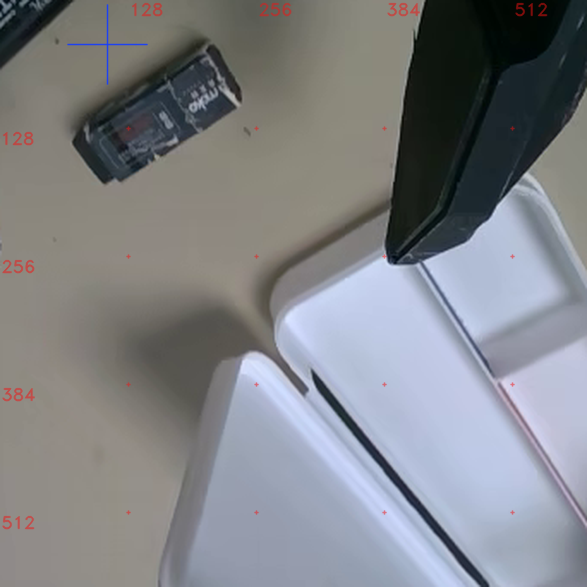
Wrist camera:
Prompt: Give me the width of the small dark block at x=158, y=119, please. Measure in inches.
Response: 0.6 inches

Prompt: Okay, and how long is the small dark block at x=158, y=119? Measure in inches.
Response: 1.7 inches

